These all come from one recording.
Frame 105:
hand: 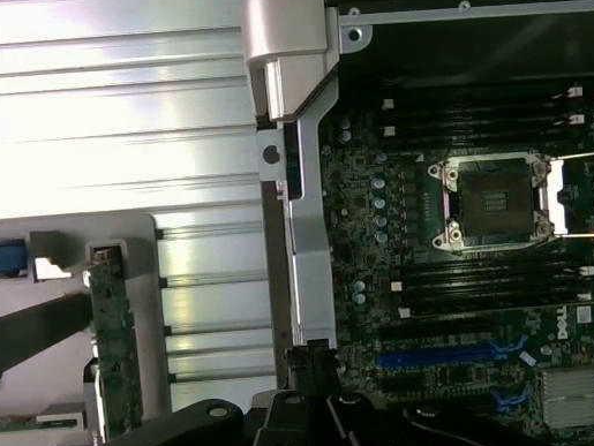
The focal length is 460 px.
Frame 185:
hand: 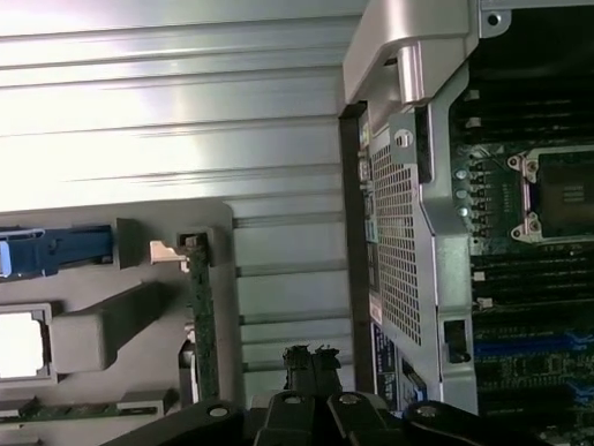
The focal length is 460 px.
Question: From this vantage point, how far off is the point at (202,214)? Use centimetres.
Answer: 36.4 cm

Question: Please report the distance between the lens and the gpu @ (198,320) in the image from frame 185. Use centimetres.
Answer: 29.0 cm

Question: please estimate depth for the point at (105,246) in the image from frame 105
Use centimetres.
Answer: 32.2 cm

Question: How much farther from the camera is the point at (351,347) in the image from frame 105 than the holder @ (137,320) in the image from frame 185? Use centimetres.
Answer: 6.0 cm

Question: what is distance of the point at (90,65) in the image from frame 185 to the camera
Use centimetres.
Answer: 36.4 cm

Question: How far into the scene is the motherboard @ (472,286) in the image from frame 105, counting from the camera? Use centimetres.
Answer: 35.6 cm

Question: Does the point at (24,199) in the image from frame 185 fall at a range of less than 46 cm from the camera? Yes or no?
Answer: yes

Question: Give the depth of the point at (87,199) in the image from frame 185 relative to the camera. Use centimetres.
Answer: 36.5 cm

